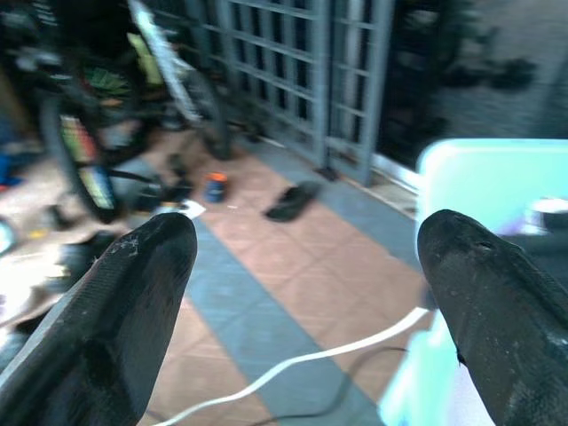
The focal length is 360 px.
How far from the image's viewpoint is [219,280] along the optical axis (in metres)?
1.040

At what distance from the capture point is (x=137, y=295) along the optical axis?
6.5 centimetres

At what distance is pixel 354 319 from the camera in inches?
36.11

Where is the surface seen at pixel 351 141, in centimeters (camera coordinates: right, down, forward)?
(23.0, -25.4, 127.4)

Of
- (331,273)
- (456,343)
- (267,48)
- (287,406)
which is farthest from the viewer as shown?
(267,48)

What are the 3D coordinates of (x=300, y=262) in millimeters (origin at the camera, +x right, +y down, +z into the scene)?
(38, 149, 1058)

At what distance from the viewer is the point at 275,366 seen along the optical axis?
2.823 feet

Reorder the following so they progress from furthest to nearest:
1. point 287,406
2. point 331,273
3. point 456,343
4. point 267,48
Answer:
point 267,48 → point 331,273 → point 287,406 → point 456,343

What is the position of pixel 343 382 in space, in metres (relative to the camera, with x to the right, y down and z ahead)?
(0.131, 0.397, 0.821)

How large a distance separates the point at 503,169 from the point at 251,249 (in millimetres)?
824

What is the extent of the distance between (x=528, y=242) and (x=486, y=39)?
0.799 meters

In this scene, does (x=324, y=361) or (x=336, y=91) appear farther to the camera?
(x=336, y=91)

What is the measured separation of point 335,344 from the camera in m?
0.880

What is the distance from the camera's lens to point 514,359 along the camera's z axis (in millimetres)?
63

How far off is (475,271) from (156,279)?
6.7 centimetres

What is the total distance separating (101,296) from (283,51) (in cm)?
133.3

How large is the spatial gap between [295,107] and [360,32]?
37.8cm

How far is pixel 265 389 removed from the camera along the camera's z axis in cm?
82.8

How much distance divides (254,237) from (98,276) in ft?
3.571

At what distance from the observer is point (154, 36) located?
1398mm

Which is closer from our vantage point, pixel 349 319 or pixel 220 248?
pixel 349 319

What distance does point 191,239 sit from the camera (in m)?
0.094
